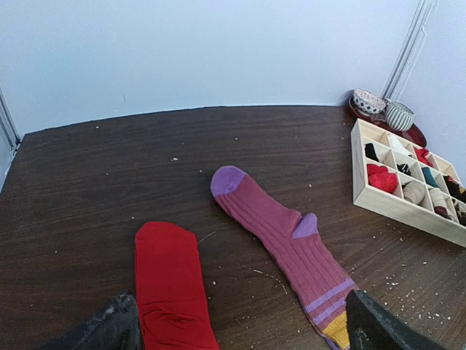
Input: Suppose the red sock @ <170, 293> is to be moved into the magenta sock @ <290, 236>'s column of the photo. Is the needed shift toward the left?
Output: No
Input: If y increases upward from the bottom of the image, is the y of the magenta sock @ <290, 236> minus the y of the red sock @ <170, 293> positive or negative?
Output: Positive
Input: After swapping the positions of the red sock @ <170, 293> and the magenta sock @ <290, 236> in an editor, which side of the magenta sock @ <290, 236> is the red sock @ <170, 293> on, left or right?
Output: Right
Input: If this image were projected onto a see-through screen, is the wooden compartment box @ <392, 205> on the right or left for viewers behind the screen?
Output: Left
